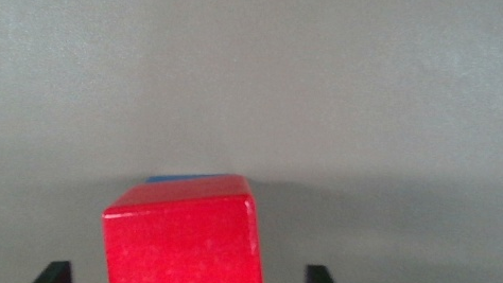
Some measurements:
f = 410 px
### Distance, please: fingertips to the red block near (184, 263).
The gap is 3.3 cm.

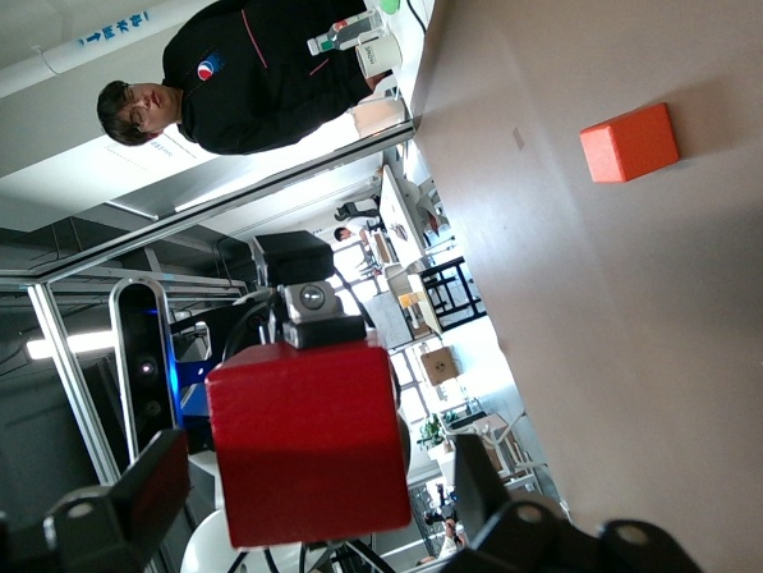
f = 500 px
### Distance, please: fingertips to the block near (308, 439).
The gap is 3.2 cm.

